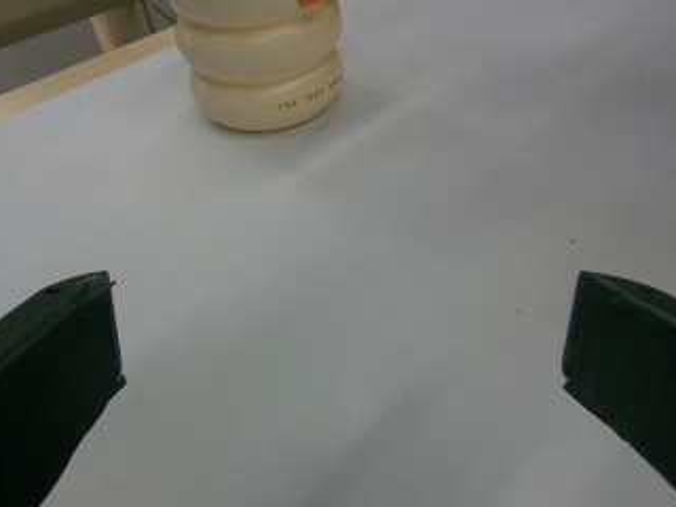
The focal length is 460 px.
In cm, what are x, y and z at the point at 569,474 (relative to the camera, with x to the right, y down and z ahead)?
(7.7, 7.4, 15.8)

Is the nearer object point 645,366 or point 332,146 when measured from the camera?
point 645,366

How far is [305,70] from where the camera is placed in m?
0.271

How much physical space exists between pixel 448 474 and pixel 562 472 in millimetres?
38

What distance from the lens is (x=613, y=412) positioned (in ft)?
0.268

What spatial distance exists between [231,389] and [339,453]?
0.160 feet

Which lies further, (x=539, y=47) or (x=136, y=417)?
(x=539, y=47)

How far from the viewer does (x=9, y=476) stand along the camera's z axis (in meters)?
0.059

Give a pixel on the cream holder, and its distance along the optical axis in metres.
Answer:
[265, 72], 0.260 metres

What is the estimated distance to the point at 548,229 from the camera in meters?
0.232

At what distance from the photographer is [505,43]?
0.366 m

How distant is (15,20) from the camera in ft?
4.250

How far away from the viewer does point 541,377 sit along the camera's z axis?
0.181 meters

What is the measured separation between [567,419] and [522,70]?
257 mm

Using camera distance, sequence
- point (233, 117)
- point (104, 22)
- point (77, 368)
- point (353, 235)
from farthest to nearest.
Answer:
point (104, 22) → point (233, 117) → point (353, 235) → point (77, 368)

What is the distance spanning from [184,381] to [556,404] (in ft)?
0.467

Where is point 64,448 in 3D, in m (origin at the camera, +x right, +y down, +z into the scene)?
(-0.044, 0.032, 0.070)

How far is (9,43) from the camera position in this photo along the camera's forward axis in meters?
1.316
